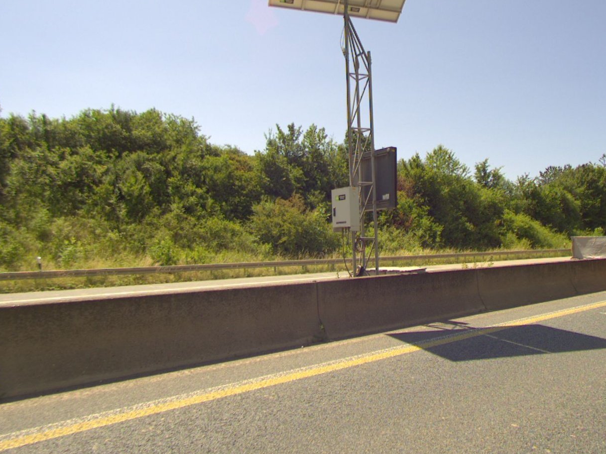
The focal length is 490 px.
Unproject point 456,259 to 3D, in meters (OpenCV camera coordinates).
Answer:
(12.01, 2.46, 37.99)

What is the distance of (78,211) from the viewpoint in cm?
2944

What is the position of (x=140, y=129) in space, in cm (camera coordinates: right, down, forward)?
(-1210, -703, 3786)

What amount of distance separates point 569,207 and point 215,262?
58.6 m

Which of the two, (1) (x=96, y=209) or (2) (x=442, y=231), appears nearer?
(1) (x=96, y=209)

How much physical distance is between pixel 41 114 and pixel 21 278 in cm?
1626

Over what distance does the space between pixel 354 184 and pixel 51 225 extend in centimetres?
2383

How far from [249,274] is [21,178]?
1469 cm

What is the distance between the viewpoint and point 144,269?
23.7 metres

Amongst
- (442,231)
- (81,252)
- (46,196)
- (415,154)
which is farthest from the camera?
(415,154)

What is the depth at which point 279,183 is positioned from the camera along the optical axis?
37702 millimetres

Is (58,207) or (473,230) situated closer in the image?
(58,207)

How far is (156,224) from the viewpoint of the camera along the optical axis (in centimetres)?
3122

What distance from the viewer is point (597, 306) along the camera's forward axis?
922cm

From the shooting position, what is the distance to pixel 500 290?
32.1ft

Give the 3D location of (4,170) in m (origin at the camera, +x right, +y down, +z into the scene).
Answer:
(-17.17, -3.15, 29.59)

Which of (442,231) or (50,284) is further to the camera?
(442,231)

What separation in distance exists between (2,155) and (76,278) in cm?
1418

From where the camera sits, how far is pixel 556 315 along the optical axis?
846 centimetres

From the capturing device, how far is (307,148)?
146 feet

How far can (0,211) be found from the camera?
27.1m

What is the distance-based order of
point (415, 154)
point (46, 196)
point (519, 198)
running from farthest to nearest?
point (519, 198)
point (415, 154)
point (46, 196)

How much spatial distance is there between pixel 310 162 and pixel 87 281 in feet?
79.0
